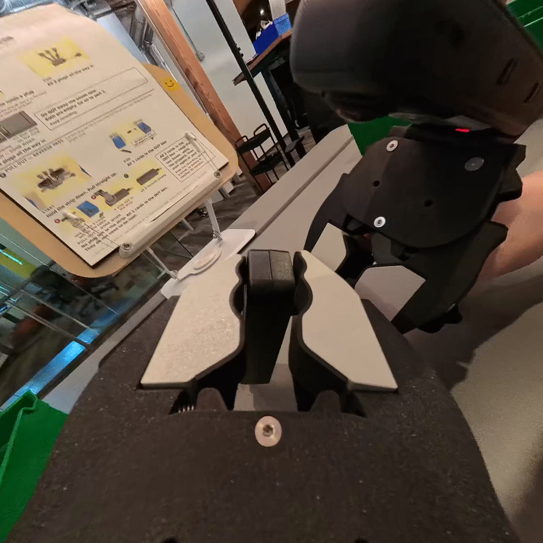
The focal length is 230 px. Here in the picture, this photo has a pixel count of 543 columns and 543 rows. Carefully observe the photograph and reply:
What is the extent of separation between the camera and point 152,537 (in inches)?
1.43

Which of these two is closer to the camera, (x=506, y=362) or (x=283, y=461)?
(x=283, y=461)

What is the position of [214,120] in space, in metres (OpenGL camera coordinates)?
(-0.692, 1.819, -2.751)

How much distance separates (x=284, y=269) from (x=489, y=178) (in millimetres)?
95

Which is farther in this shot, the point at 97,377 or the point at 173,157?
the point at 173,157

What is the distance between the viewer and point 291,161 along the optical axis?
203.4cm

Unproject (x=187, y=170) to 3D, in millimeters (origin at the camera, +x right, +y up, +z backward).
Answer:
(-145, 176, -395)

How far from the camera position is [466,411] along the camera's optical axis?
13.6 centimetres

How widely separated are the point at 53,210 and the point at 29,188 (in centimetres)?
3.8

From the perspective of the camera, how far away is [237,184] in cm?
462.6

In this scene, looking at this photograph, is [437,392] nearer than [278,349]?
Yes

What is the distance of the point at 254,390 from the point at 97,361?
0.40 meters

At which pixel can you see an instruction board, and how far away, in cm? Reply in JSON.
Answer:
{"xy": [103, 132], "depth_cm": 35.2}

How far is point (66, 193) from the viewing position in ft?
1.07

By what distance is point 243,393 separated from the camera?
22.4 cm

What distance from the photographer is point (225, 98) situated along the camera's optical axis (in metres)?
4.50

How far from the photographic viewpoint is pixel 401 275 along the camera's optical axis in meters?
0.12

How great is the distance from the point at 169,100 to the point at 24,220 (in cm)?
29.3
